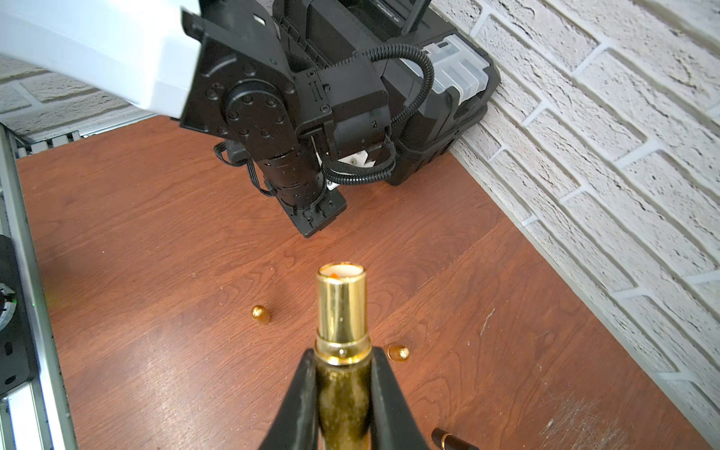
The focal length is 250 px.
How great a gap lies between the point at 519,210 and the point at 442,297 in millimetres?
258

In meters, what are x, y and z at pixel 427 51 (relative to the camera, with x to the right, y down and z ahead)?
(0.120, -0.243, 0.385)

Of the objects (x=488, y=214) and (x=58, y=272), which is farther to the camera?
(x=488, y=214)

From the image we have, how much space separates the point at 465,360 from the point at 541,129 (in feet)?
1.233

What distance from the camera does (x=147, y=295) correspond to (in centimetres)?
35.4

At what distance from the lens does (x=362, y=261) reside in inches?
16.58

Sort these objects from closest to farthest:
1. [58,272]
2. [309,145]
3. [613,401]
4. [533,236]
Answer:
[309,145] < [58,272] < [613,401] < [533,236]

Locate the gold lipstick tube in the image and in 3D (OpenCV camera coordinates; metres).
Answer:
(342, 308), at (-0.002, 0.024, 0.077)

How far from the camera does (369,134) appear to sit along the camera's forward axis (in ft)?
0.683

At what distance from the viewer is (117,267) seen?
36.3cm

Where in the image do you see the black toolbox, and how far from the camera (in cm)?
(447, 128), 39.8 cm

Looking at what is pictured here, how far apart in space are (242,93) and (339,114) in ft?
0.239

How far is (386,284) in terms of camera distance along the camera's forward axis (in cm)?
41.2

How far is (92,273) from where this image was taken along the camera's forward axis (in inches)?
13.97

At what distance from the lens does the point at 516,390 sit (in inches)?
14.75

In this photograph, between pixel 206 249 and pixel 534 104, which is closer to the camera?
pixel 206 249

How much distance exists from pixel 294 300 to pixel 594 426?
1.554ft

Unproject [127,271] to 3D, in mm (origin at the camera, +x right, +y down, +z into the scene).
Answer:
(-319, 67, 363)

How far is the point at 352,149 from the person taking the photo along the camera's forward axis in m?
0.211
